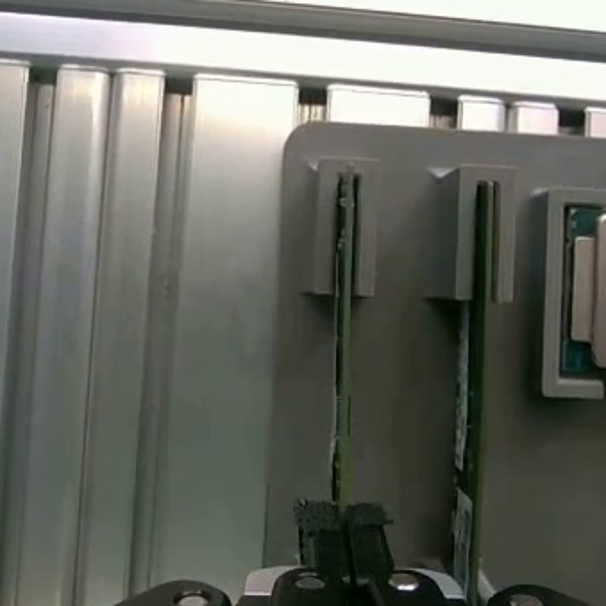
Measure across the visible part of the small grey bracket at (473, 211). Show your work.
Real span: about 3.5 cm
Opposite edges: (470, 298), (476, 165)
Span in pixels = sqrt((476 - 470)^2 + (298 - 165)^2) = 133 px
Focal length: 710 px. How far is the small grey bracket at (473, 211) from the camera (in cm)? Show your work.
Depth = focal length * real span / span in pixels = 710 * 3.5 / 133 = 18.7 cm
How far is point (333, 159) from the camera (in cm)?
18.7
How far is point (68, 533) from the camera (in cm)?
20.4
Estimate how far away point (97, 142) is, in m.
0.208
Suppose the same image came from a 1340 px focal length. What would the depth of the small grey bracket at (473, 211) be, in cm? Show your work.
Depth = focal length * real span / span in pixels = 1340 * 3.5 / 133 = 35.3 cm
